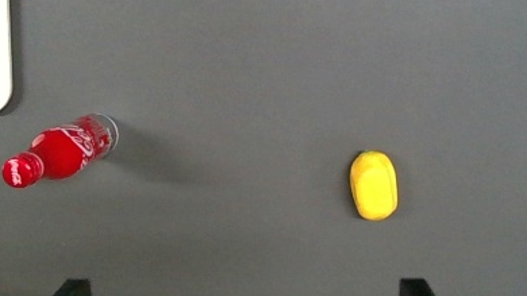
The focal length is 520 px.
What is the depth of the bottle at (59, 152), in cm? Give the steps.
Physical size ≈ 5.0 cm
Opposite edges: (51, 129), (68, 176)
Size in the image = √((68 - 51)² + (176 - 129)²) = 50 px
Depth = focal length × physical size / size in the image = 520 × 5.0 / 50 = 52.0 cm
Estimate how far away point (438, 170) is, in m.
0.617
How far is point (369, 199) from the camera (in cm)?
58.1
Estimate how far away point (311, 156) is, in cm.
61.8
